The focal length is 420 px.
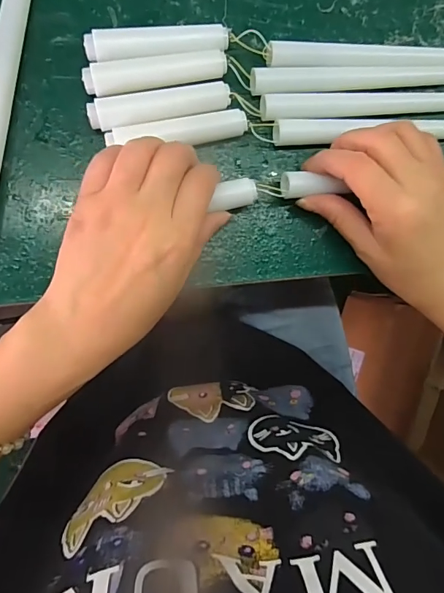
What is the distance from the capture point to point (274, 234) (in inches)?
10.97

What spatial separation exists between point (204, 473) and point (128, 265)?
0.176m

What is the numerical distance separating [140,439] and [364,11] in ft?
1.224

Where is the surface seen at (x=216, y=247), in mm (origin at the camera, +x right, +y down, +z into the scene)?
(-4, -34, 275)

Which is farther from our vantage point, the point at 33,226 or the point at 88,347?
the point at 33,226

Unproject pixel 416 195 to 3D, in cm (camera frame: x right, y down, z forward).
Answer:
(10.8, -5.7, 22.6)

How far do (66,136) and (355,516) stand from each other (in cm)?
28.7

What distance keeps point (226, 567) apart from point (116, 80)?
0.903ft

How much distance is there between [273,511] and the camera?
0.270m

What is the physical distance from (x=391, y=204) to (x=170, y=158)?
0.125 metres

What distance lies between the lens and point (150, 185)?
21.1cm

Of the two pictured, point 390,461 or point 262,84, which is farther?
point 390,461

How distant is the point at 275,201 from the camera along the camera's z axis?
276 millimetres

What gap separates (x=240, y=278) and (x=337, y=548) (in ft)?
0.522

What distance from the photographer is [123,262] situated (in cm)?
21.2

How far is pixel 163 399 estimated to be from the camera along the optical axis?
423mm

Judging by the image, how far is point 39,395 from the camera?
0.755 feet

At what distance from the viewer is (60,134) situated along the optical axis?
0.255 metres

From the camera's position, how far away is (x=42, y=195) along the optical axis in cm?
25.7

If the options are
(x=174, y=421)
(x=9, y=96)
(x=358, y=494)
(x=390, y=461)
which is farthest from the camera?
(x=174, y=421)

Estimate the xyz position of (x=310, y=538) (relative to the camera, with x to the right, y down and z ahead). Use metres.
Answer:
(0.049, 0.132, 0.246)

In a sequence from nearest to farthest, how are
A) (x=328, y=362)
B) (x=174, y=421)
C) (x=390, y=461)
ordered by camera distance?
(x=390, y=461) < (x=174, y=421) < (x=328, y=362)

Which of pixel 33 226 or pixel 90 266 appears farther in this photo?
pixel 33 226
